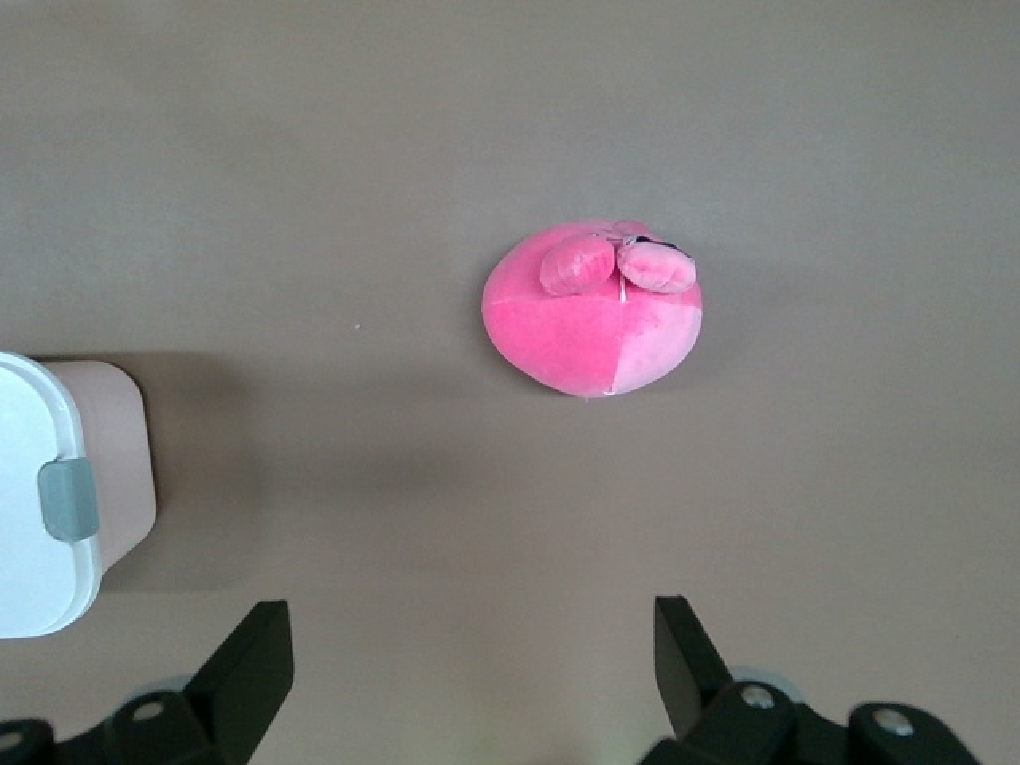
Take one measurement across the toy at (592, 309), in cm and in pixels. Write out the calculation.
True size ≈ 17.8 cm
Edges: (483, 309), (702, 309)
Size in pixels = 702 - 483 = 219 px
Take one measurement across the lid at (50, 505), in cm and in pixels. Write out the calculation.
True size ≈ 21.5 cm
Edges: (50, 631), (51, 373)
Size in pixels = √((51 - 50)² + (631 - 373)²) = 258 px
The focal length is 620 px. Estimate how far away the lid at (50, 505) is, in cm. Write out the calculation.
Depth = focal length × true size / size in pixels = 620 × 21.5 / 258 = 51.7 cm
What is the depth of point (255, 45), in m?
0.568
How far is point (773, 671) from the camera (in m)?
0.662
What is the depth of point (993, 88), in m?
0.564
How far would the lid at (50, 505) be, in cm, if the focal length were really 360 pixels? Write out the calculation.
Depth = focal length × true size / size in pixels = 360 × 21.5 / 258 = 30.0 cm
